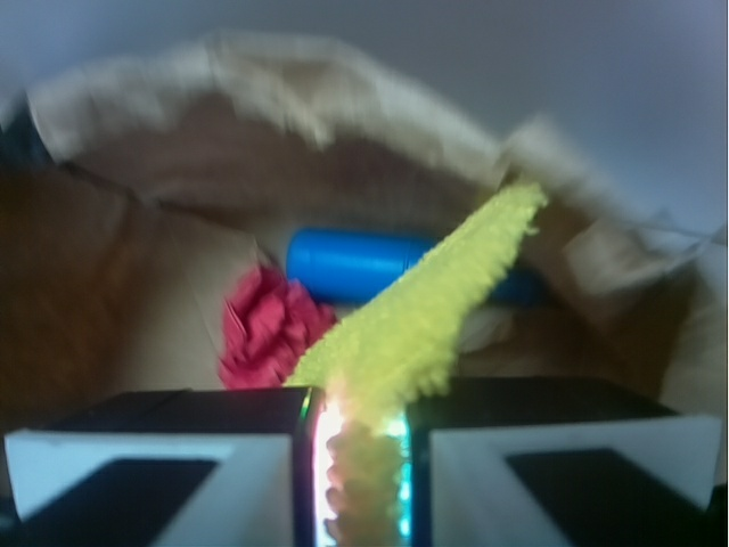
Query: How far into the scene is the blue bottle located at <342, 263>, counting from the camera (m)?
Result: 0.167 meters.
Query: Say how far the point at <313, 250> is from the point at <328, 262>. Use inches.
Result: 0.4 inches.
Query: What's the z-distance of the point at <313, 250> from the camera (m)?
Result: 0.170 meters.
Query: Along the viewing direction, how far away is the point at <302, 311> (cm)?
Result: 17.0 centimeters.
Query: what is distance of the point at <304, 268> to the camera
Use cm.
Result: 17.0 centimeters.
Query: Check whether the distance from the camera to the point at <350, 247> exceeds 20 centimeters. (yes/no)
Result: No.
